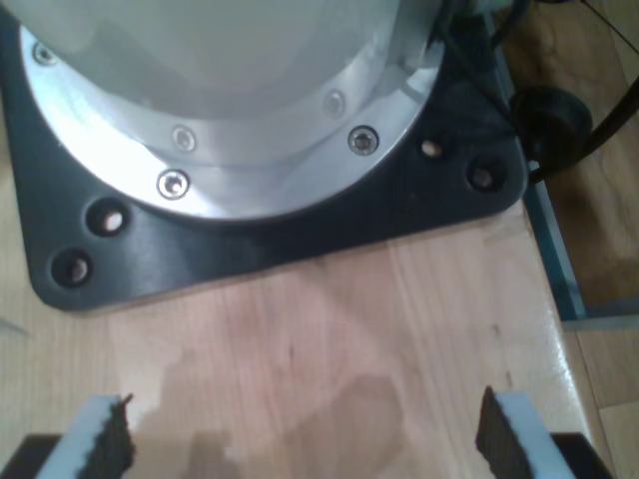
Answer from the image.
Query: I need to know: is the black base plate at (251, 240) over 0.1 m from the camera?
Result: Yes.
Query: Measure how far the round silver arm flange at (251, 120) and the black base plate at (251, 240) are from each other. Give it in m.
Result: It comes to 0.041 m.
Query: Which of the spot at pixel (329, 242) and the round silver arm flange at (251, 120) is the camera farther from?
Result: Farther: the spot at pixel (329, 242)
